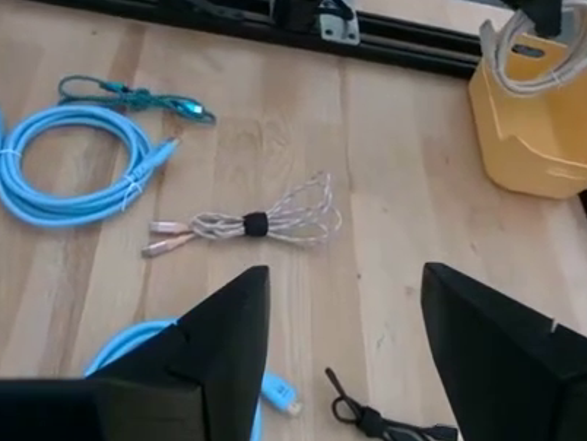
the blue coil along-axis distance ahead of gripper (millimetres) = 322
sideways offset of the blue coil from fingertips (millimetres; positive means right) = -227
